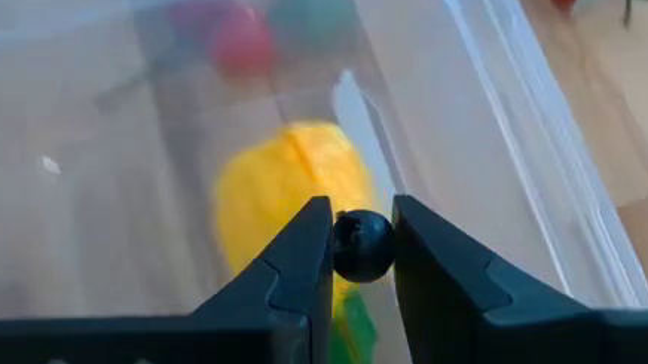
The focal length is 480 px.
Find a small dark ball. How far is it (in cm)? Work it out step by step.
Position in the image: (361, 244)
Endpoints: (364, 210), (364, 283)
Span in the image = 283 - 210 = 73 px
True span ≈ 1.5 cm
Distance = focal length · true span / span in the image = 480 · 1.5 / 73 = 9.9 cm
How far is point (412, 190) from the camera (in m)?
0.175
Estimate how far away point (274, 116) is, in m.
0.183
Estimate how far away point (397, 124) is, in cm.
18.3
